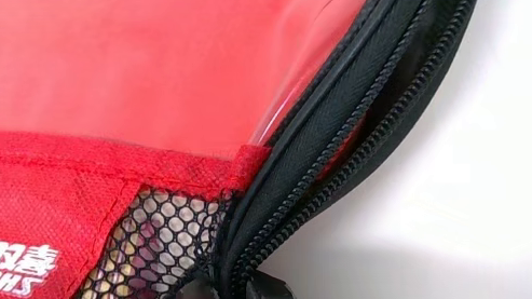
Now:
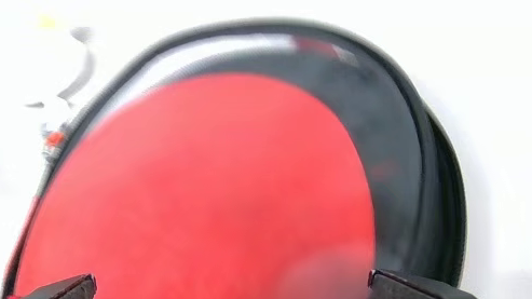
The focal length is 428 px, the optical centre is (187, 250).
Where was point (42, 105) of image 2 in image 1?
out of view
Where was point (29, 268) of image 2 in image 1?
out of view
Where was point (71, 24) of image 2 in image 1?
out of view
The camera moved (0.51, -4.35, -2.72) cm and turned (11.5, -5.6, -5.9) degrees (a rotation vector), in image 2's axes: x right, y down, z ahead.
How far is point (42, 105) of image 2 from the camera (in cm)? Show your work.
In image 1: out of view, so can't triangulate
Depth by eye ~ 26.5 cm
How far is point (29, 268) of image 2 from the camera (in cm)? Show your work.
In image 1: out of view, so can't triangulate
Depth by eye ~ 19.2 cm
